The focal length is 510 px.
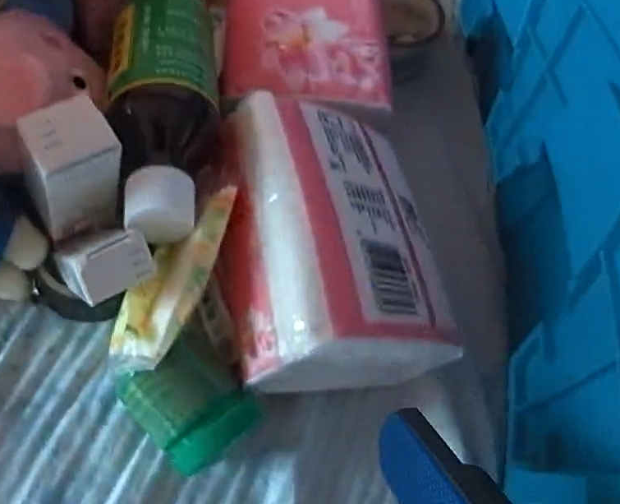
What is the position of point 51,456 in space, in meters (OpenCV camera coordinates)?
(-0.094, 0.079, 0.163)

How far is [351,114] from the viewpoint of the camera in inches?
9.10

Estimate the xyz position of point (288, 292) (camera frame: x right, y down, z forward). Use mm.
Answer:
(-7, 13, 163)

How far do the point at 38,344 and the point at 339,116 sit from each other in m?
0.159

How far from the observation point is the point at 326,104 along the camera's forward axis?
227 mm

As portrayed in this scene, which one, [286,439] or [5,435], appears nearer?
[5,435]

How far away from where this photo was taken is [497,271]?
0.882ft

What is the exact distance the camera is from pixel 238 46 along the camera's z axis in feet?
0.748

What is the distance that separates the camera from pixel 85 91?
0.646ft

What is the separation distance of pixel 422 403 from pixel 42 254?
17.4cm

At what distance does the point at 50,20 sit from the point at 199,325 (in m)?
0.162

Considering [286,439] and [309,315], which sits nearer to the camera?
[309,315]

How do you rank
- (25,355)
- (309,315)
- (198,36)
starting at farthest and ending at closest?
(198,36) > (25,355) > (309,315)

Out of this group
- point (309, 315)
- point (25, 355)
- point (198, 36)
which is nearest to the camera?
point (309, 315)

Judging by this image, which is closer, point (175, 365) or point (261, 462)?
point (175, 365)

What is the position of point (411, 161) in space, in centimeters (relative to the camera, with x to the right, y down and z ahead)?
(6.0, -5.1, 28.9)

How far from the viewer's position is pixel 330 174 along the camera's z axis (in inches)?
7.31

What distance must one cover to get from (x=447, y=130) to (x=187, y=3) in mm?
181

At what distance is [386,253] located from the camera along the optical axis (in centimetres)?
17.9

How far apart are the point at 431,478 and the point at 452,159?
242 millimetres

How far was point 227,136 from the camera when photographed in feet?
0.645

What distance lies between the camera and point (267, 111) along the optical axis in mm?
192

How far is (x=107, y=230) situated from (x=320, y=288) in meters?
0.080
